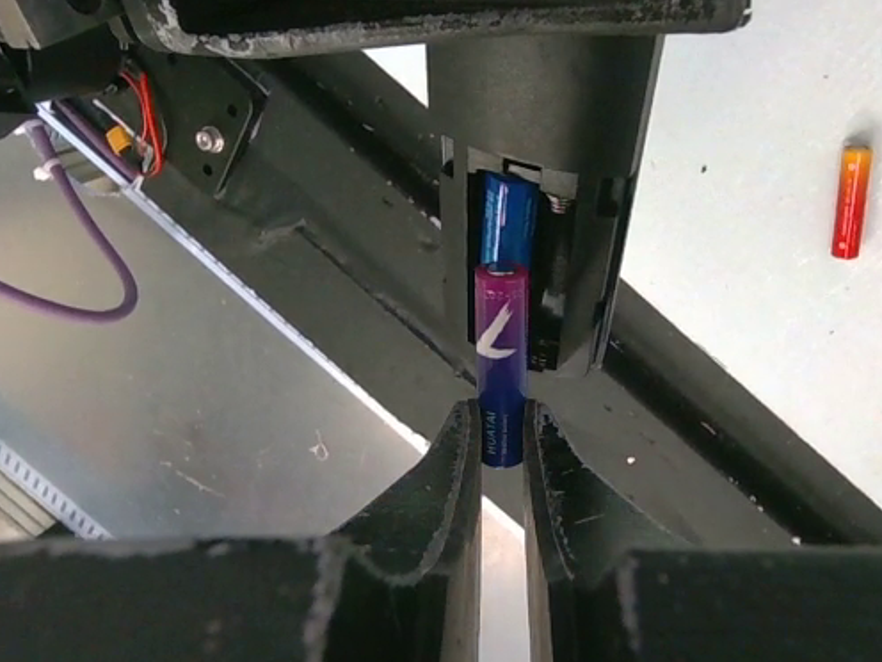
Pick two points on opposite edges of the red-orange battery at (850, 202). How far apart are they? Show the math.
Physical size: about 4.4 cm
Edges: (843, 259), (858, 146)
Apparent size = sqrt((858 - 843)^2 + (259 - 146)^2) = 114 px
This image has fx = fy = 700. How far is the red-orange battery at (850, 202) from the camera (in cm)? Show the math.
Distance from the camera = focal length * physical size / apparent size = 700 * 4.4 / 114 = 27.0 cm
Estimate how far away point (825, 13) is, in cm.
24.7
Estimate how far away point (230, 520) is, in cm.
52.8
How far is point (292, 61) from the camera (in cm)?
34.1
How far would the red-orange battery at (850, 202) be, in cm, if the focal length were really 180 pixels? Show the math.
Distance from the camera = focal length * physical size / apparent size = 180 * 4.4 / 114 = 6.9 cm
